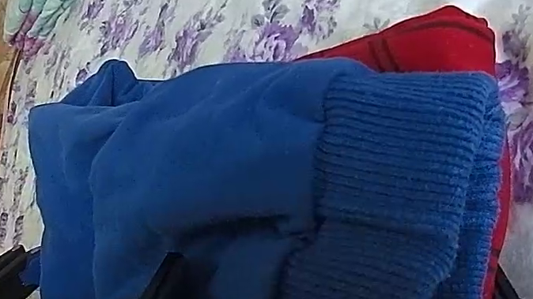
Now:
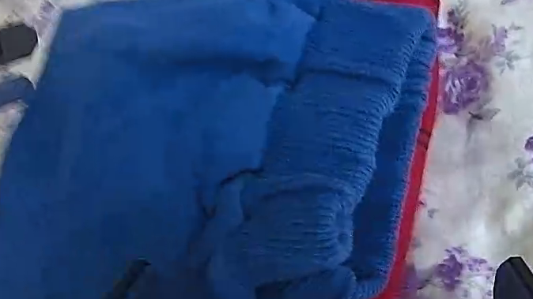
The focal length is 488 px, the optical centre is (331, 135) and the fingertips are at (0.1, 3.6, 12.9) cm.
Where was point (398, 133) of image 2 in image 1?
[458, 279]
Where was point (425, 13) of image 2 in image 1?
[475, 84]
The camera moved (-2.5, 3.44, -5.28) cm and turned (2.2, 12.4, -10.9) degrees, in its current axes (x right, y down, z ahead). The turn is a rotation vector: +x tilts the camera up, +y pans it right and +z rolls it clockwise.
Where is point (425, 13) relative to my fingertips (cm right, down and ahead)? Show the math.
Match in image 1: (475, 84)
Lens distortion: small
With the camera's turn undone = (475, 84) rotated by (-2.2, -12.4, 10.9) degrees = (371, 122)
Parallax in y = 122 - 13 = 109 px
Pixels from centre = 122 - 135 = -13 px
Depth = (focal length * move down - pixels from centre * move ahead) / parallax = (488 * 3.44 - (-13) * (-5.28)) / 109 = (1678.72 - 68.64) / 109 = 1610.08 / 109 = 14.8 cm
Right of the camera = (x - centre x) * depth / focal length = (425 - 331) * 14.8 / 488 = 2.9 cm
Down from the camera = (y - centre y) * depth / focal length = (13 - 135) * 14.8 / 488 = -3.7 cm
Offset = (right, down, depth) - fingertips = (2.9, -3.7, 14.8) - (0.1, 3.6, 12.9) = (2.8, -7.3, 1.9) cm
Would the fingertips close on that exact spot? no
